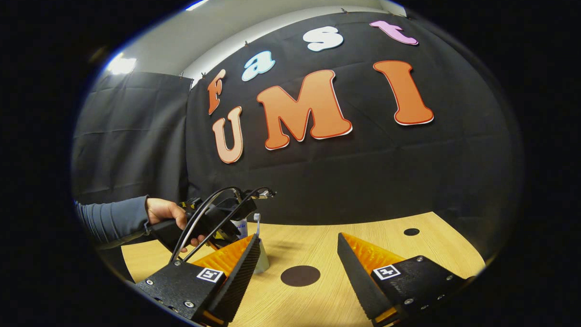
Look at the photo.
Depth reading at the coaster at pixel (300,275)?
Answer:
24.7 cm
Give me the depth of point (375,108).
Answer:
40.3 cm
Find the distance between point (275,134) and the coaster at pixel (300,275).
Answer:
52.4 cm
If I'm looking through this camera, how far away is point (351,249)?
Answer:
10.3 cm
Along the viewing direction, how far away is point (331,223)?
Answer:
52.6 cm
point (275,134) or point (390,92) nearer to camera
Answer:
point (390,92)
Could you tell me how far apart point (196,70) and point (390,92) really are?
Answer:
147.7 cm
